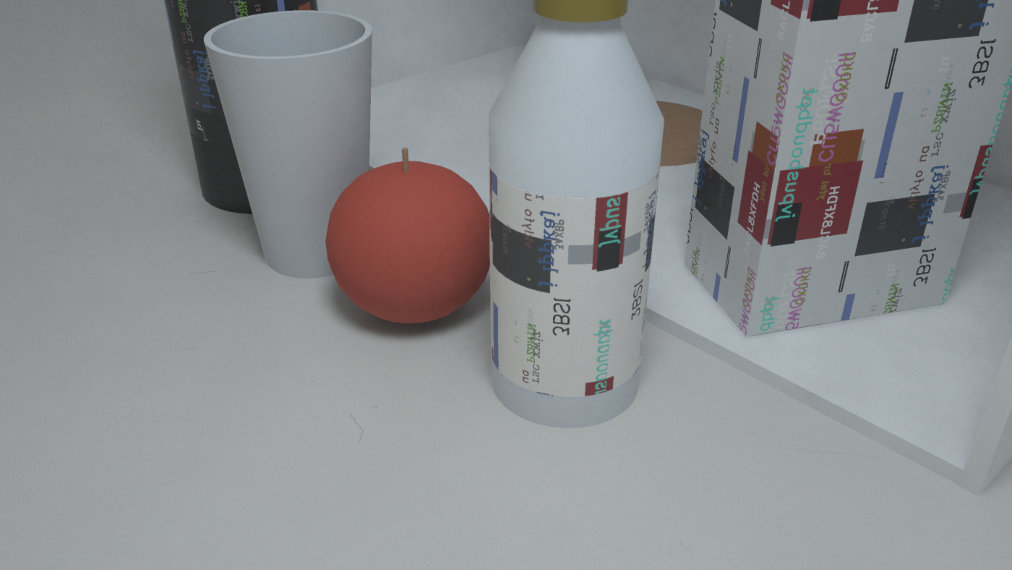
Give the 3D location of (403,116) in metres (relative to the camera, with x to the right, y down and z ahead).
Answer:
(-0.067, -0.111, 0.597)

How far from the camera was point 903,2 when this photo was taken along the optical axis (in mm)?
319

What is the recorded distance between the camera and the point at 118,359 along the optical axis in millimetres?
381

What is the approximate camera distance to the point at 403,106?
61.2 cm

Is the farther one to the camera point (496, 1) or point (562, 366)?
point (496, 1)

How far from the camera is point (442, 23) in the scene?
66.5 cm

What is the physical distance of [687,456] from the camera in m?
0.331

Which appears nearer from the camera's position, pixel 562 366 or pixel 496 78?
pixel 562 366

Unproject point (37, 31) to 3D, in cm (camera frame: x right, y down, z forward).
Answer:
(-40.4, -21.9, 78.4)

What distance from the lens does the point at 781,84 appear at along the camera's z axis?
32.9cm

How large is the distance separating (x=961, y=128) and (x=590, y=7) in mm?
173

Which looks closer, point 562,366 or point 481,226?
point 562,366

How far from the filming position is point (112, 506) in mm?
310

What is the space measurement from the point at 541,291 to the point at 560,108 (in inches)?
2.57

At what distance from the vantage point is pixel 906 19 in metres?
0.323

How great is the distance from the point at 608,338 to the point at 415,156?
0.253 m

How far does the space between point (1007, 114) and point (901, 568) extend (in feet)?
1.010
